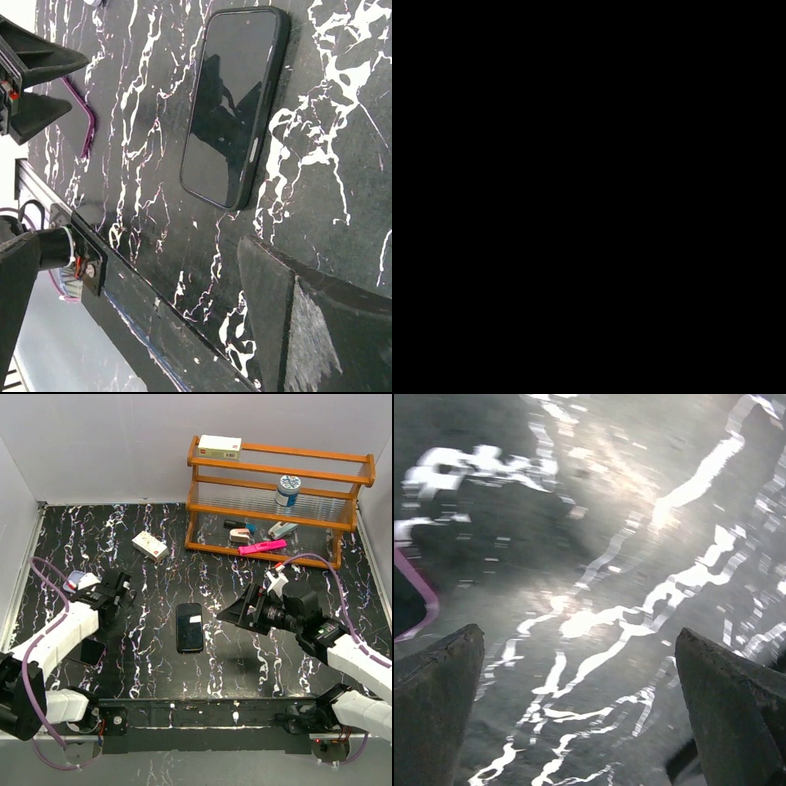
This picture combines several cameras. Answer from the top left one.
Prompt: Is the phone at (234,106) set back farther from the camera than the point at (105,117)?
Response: no

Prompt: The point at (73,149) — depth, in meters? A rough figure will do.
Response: 0.53

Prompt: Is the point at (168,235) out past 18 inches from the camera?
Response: no

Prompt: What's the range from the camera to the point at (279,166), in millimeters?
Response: 263

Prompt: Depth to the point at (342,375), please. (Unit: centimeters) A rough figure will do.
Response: 7

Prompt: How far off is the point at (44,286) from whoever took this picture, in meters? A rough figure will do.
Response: 0.68

